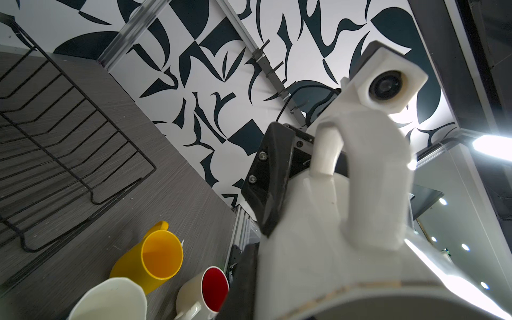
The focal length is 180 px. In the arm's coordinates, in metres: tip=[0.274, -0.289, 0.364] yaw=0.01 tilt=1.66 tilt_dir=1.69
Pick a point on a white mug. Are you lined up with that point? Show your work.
White mug: at (114, 300)
Where the gripper would land if lowered vertically: below the image
Error right in the image ~ 0.009 m
Error up in the image ~ 0.101 m
Image right, in the arm's axes = (cos(yaw), sin(yaw)) = (cos(0.01), sin(0.01)) = (1.000, 0.010)
Image up, in the arm's axes = (-sin(yaw), cos(yaw)) = (-0.010, 1.000)
Move = error right * image right + error up * image up = 0.009 * (1.000, 0.010) + 0.101 * (-0.010, 1.000) = (0.008, 0.101) m
New position = tip + move = (0.274, -0.289) + (0.008, 0.101) = (0.282, -0.188) m
Distance to move = sqrt(0.008**2 + 0.101**2) = 0.101 m
Lined up (within 0.02 m)? 0.101 >= 0.02, so no
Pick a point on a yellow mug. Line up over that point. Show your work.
Yellow mug: at (152, 262)
Where the gripper would land if lowered vertically: below the image
Error right in the image ~ 0.038 m
Error up in the image ~ 0.206 m
Image right, in the arm's axes = (cos(yaw), sin(yaw)) = (cos(0.01), sin(0.01)) = (1.000, 0.010)
Image up, in the arm's axes = (-sin(yaw), cos(yaw)) = (-0.010, 1.000)
Move = error right * image right + error up * image up = 0.038 * (1.000, 0.010) + 0.206 * (-0.010, 1.000) = (0.036, 0.206) m
New position = tip + move = (0.274, -0.289) + (0.036, 0.206) = (0.310, -0.083) m
Distance to move = sqrt(0.036**2 + 0.206**2) = 0.209 m
Already lined up (within 0.02 m)? 0.209 >= 0.02, so no
